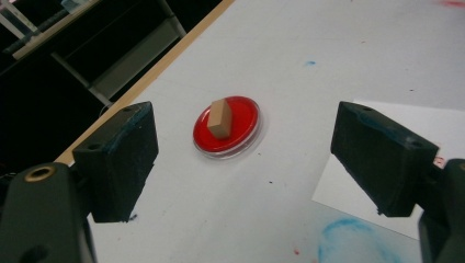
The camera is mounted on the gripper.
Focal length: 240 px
**Judging by the image, how wide do you think the small wooden block is in millimetres? Answer in JSON.**
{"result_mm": 23}

**Which sits further from the lens, the white paper sheet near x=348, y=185 or the round red dish? Answer in JSON.**
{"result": "round red dish"}

**How long is the small wooden block at its longest point in millimetres? Answer in JSON.**
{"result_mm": 39}

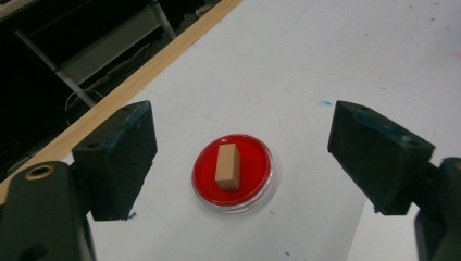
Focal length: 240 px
**Judging by the image, how wide do you think the red dish is in millimetres? Answer in JSON.**
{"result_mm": 76}

